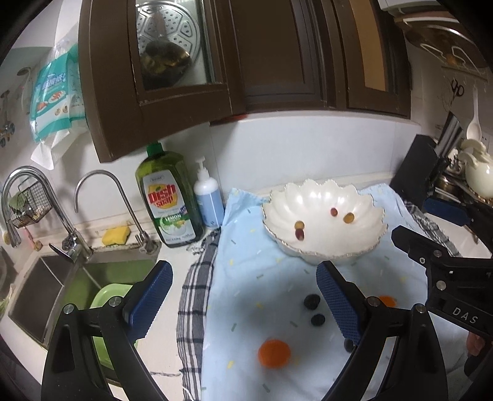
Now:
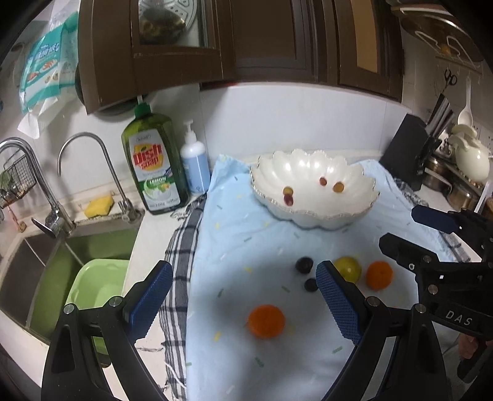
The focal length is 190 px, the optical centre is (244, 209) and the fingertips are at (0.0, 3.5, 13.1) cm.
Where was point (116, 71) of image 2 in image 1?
[124, 124]
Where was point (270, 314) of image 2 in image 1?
[278, 348]
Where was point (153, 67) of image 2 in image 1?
[161, 113]
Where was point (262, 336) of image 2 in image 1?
[269, 367]
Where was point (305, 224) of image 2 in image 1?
[314, 262]
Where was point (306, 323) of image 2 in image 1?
[310, 355]
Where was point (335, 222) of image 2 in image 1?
[343, 260]
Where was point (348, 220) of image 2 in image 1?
[357, 256]
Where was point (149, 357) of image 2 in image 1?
[167, 381]
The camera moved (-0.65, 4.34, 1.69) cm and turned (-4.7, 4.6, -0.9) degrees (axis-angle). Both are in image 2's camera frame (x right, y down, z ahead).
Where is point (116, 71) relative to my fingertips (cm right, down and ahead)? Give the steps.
Same point in image 1: (124, 124)
Lens distortion: too large to triangulate
Depth by eye ≈ 14.0 cm
Right of the camera ≈ -15.1 cm
Down from the camera ≈ -16.3 cm
Offset = (right, down, depth) - fingertips = (-15.1, -16.3, 14.0) - (0.0, 3.5, 13.1) = (-15.1, -19.8, 0.9) cm
Between the fingers? no
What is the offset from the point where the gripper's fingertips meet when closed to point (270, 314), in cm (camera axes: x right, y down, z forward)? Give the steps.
Same point in image 1: (278, 348)
Lens distortion: too large to triangulate
Depth by eye ≈ 19.7 cm
Right of the camera ≈ 3.1 cm
Down from the camera ≈ 12.3 cm
Offset = (right, down, depth) - fingertips = (3.1, 12.3, 19.7) - (0.0, 3.5, 13.1) = (3.1, 8.8, 6.6) cm
Between the fingers? no
